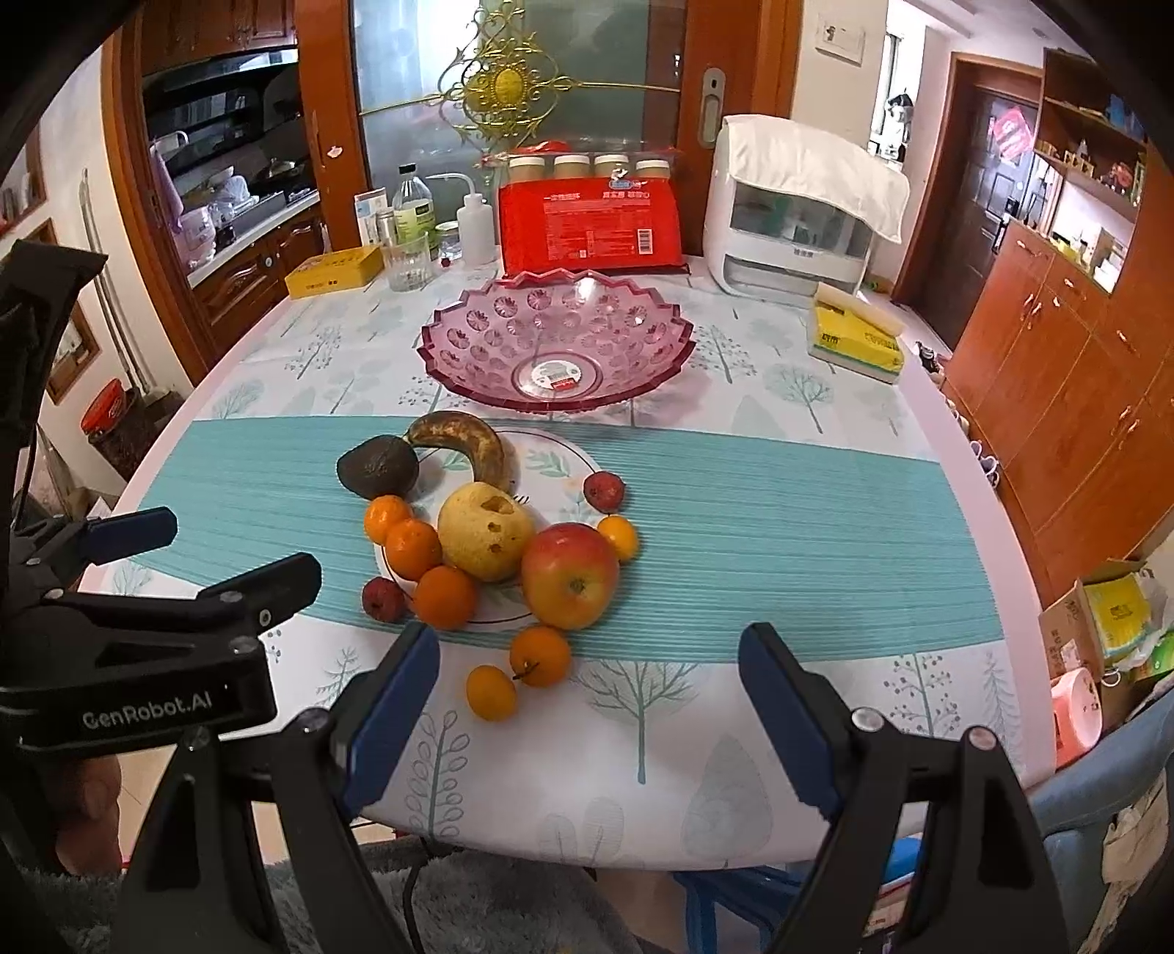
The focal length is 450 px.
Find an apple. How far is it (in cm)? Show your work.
Position in the image: (569, 561)
Edges: (569, 523), (569, 630)
Size in the image = 630 - 523 = 107 px
Actual size ≈ 6.7 cm
Depth = focal length × actual size / size in the image = 450 × 6.7 / 107 = 28.2 cm
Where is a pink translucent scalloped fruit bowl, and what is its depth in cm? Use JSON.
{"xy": [556, 339], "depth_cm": 50.7}
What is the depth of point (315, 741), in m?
0.067
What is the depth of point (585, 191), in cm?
54.3
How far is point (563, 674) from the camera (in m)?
0.263
